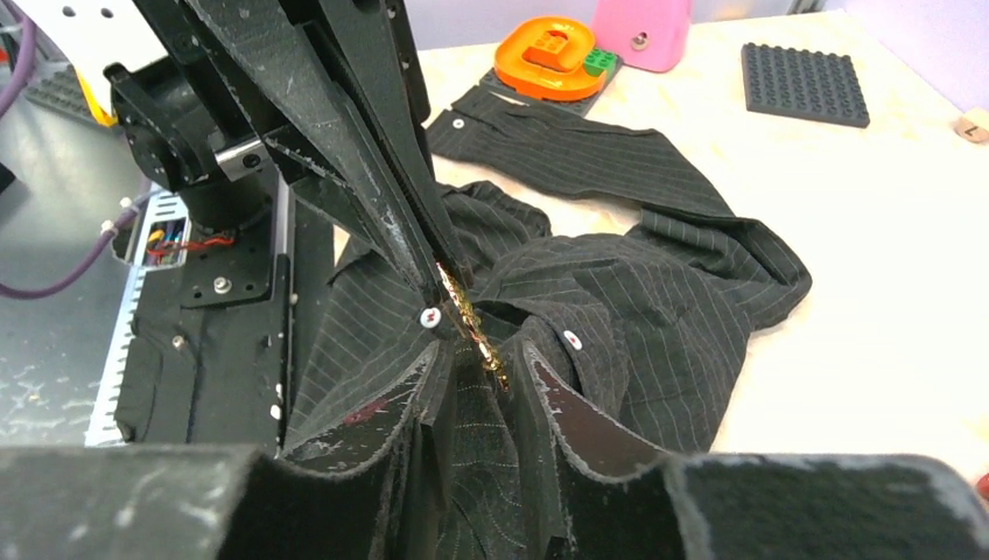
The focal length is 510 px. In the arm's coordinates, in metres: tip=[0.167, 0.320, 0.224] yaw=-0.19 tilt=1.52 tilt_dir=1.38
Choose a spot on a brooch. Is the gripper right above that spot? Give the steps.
Brooch: pixel (472, 321)
Where the gripper would land: (474, 517)
Offset right in the picture ≈ -0.003 m
Offset up in the picture ≈ 0.011 m
Picture right, in the arm's axes = (cos(yaw), sin(yaw)) = (cos(-0.19), sin(-0.19)) = (0.982, -0.189)
Picture up, in the arm's axes = (-sin(yaw), cos(yaw)) = (0.189, 0.982)
Move = offset right * picture right + offset up * picture up = -0.003 * (0.982, -0.189) + 0.011 * (0.189, 0.982) = (-0.001, 0.011) m
Goal = tip + move = (0.167, 0.320) + (-0.001, 0.011) = (0.166, 0.331) m
Distance to move = sqrt((-0.001)^2 + 0.011^2) = 0.011 m
Lined up (within 0.02 m)? 0.011 < 0.02, so yes
